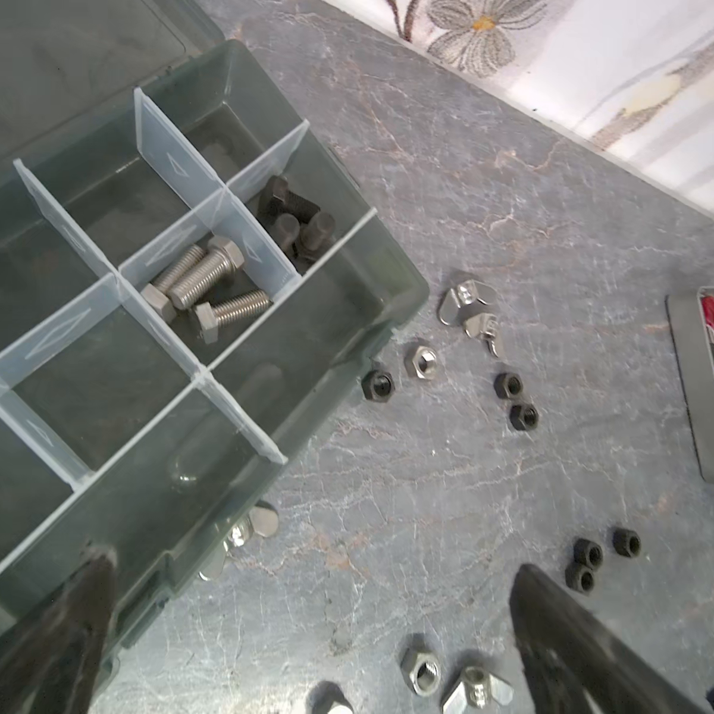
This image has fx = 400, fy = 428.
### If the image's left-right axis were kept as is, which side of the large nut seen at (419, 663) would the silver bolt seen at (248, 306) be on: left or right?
left

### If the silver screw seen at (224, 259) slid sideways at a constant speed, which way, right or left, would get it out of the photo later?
right

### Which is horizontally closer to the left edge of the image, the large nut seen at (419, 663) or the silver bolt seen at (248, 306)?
the silver bolt

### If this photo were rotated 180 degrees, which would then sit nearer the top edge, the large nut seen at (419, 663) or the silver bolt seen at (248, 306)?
the large nut

